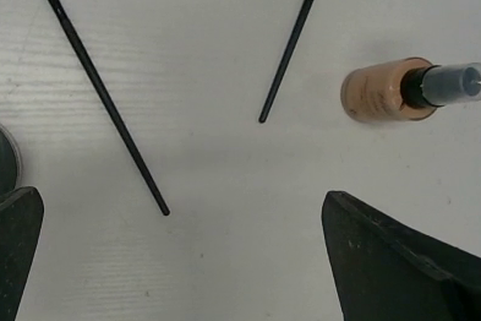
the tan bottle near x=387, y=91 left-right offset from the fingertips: 110 millimetres right
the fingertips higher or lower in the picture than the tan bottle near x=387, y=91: lower
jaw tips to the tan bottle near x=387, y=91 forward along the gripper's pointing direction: 111 millimetres
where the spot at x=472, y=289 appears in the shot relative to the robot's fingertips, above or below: below
